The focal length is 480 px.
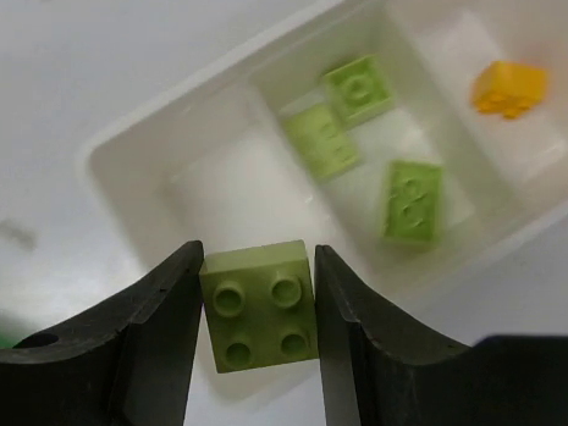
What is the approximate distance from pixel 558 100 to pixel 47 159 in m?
0.33

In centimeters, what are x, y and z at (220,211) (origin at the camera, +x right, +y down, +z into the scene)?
(-4.0, -0.1, 30.3)

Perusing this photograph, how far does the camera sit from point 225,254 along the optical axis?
0.14 meters

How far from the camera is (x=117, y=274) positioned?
303 millimetres

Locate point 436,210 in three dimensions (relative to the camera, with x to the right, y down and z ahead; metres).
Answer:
(0.088, -0.002, 0.278)

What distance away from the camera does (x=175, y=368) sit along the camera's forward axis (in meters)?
0.10

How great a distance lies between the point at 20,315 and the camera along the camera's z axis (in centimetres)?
30.2

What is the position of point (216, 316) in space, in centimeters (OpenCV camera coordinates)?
(-1.9, 2.9, 13.5)

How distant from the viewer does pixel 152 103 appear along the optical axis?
0.22 meters

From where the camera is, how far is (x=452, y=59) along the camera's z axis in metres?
0.31

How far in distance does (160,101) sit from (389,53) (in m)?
0.14

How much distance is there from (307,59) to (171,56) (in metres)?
0.11

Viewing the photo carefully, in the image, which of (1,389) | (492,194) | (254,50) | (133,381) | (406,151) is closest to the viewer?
(1,389)

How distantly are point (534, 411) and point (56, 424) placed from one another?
51mm

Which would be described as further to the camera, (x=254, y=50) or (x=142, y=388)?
(x=254, y=50)

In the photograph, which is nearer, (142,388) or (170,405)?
(142,388)

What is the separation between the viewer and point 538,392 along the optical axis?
33 millimetres

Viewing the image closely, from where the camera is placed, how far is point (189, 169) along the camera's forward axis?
0.31m

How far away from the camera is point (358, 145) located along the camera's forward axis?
0.995 ft

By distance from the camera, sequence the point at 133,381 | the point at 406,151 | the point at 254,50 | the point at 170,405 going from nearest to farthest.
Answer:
the point at 133,381 → the point at 170,405 → the point at 254,50 → the point at 406,151

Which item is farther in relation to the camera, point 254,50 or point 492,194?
point 492,194

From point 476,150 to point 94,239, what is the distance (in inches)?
9.23

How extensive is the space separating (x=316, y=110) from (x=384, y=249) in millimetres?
94
